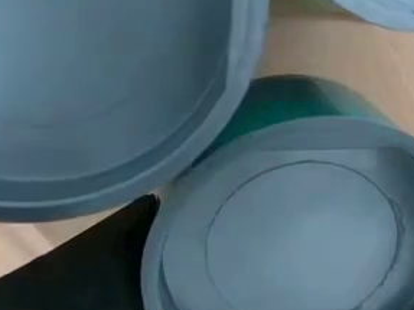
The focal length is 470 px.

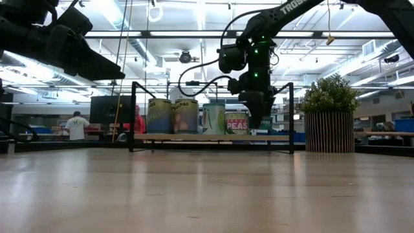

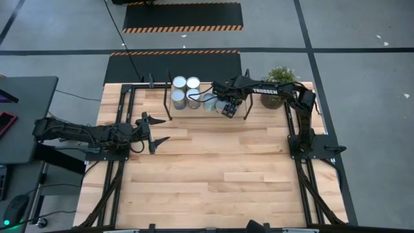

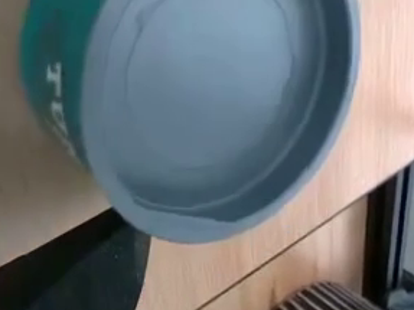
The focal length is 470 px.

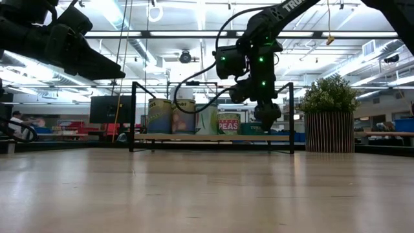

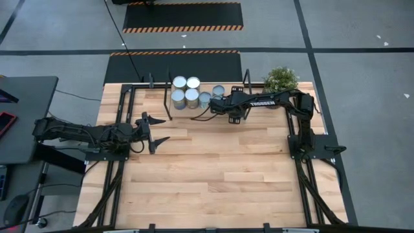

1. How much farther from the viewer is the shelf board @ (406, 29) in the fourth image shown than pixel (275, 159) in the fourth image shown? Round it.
0.06 m.
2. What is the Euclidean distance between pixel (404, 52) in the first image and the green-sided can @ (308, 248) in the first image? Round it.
0.08 m.
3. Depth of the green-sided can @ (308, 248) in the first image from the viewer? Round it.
0.09 m.
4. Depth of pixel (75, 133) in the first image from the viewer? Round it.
0.07 m.
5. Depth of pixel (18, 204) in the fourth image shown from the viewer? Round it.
0.11 m.
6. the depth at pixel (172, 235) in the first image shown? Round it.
0.09 m.
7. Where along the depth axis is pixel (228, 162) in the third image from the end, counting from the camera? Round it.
0.10 m.
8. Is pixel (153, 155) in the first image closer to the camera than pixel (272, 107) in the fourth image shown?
Yes.
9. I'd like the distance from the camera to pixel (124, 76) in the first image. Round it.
0.07 m.
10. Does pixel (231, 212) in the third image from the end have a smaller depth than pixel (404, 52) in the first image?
Yes.
